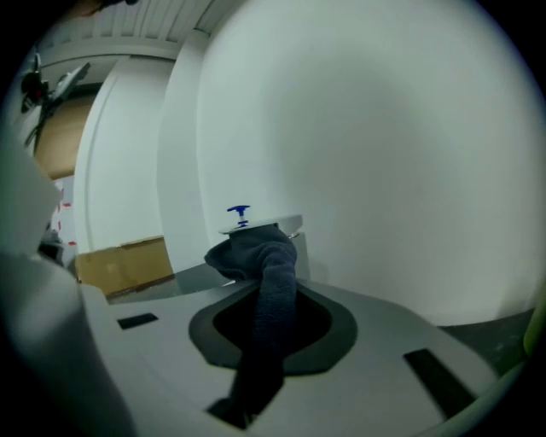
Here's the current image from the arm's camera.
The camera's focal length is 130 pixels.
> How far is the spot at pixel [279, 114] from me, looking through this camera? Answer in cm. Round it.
Roughly 21 cm from the viewpoint.
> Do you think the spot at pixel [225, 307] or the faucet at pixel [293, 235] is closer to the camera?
The spot at pixel [225, 307] is the nearer one.
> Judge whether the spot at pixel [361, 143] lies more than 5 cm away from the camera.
Yes.
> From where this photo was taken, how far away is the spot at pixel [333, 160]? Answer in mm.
The depth is 166 mm.
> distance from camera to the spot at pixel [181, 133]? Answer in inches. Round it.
Its depth is about 20 in.
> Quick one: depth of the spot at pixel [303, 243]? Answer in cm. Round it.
It's 16 cm away.
